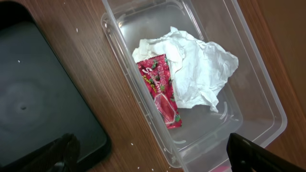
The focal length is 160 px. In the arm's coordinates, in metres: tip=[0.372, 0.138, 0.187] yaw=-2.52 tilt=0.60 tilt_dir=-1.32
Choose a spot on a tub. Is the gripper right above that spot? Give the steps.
Tub: at (267, 105)
Spot straight below the gripper: (126, 114)
Error right in the picture ~ 0.225 m
Error up in the picture ~ 0.021 m
Picture right, in the arm's axes = (cos(yaw), sin(yaw)) = (cos(-2.52), sin(-2.52)) = (-0.813, -0.582)
Picture up, in the arm's axes = (-sin(yaw), cos(yaw)) = (0.582, -0.813)
Move = error right * picture right + error up * picture up = 0.225 * (-0.813, -0.582) + 0.021 * (0.582, -0.813) = (-0.171, -0.148) m
New position = tip + move = (0.372, 0.138) + (-0.171, -0.148) = (0.201, -0.010) m
Distance to move = sqrt((-0.171)**2 + (-0.148)**2) = 0.226 m
Lined up (within 0.02 m)? 0.226 >= 0.02, so no
